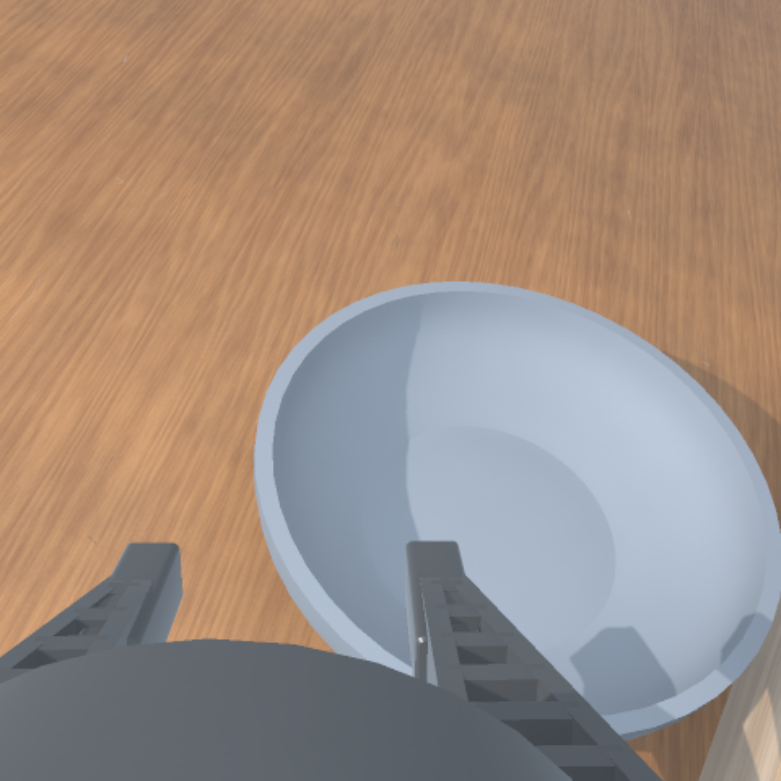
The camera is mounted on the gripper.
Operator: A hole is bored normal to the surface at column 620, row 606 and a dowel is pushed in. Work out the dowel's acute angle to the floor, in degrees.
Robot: 67
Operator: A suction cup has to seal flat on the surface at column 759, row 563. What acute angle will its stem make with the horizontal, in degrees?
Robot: 5
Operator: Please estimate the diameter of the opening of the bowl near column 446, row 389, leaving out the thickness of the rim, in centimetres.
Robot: 15
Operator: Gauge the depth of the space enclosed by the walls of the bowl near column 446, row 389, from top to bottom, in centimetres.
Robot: 4
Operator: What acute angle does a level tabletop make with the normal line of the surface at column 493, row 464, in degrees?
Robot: 90
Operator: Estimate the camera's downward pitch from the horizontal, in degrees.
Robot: 48
